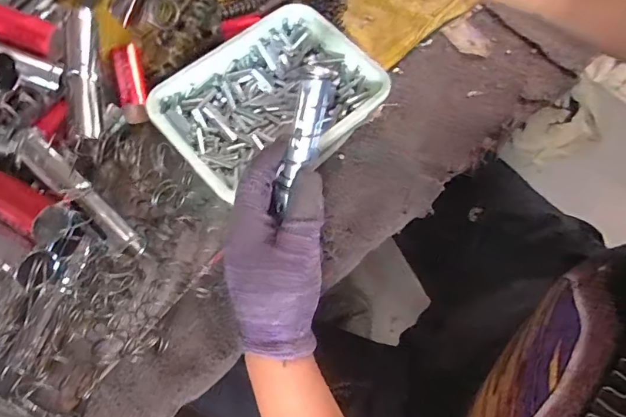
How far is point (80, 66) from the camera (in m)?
0.345
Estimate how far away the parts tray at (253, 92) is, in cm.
38.0
